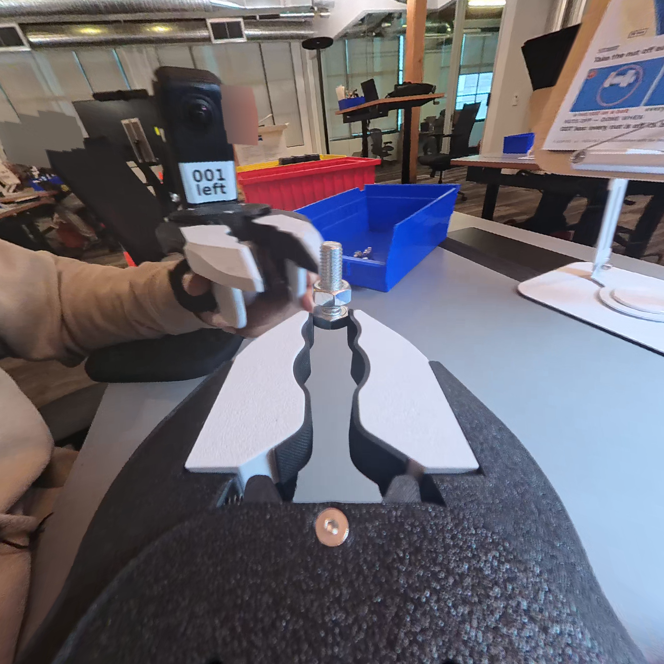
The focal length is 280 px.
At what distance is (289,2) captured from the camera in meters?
4.422

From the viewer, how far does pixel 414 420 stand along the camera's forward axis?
7.4cm

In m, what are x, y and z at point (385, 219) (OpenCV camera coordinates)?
(0.124, -0.261, 0.649)

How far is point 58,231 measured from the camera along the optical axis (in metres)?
3.535

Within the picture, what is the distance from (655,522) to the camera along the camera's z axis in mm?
166

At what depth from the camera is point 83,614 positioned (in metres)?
0.043

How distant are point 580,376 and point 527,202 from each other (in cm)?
415.8

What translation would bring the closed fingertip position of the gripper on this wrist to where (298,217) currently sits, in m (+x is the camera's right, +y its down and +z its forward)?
(-0.023, -0.073, 0.053)

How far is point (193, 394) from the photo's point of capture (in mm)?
82

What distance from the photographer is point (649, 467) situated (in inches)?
7.48

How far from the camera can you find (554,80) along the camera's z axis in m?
1.485

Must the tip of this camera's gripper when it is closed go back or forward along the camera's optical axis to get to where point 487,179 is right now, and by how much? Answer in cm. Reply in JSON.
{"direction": "forward", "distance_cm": 181.7}

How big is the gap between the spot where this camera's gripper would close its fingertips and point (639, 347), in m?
0.342

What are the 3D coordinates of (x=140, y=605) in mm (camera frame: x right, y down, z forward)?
(-28, 40, 41)

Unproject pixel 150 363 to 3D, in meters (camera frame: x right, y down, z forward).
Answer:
(-0.203, 0.035, 0.312)

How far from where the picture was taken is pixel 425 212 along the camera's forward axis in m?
0.428

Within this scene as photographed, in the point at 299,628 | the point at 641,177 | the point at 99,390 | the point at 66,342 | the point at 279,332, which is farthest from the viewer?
the point at 99,390

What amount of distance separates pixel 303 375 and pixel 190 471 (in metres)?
0.047

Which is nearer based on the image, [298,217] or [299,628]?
[299,628]

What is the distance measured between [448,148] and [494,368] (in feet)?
18.505

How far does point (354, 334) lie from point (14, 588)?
23.9 centimetres

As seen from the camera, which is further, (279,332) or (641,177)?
(641,177)

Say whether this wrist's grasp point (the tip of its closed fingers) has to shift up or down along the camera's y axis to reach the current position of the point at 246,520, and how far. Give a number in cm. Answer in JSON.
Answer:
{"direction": "down", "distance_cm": 4.2}

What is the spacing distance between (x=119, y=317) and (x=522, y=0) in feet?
18.870

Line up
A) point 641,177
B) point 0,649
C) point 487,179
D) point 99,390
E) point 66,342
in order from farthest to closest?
point 487,179 > point 99,390 > point 66,342 > point 641,177 > point 0,649

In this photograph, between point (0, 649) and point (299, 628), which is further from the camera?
point (0, 649)

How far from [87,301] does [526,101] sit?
5924mm
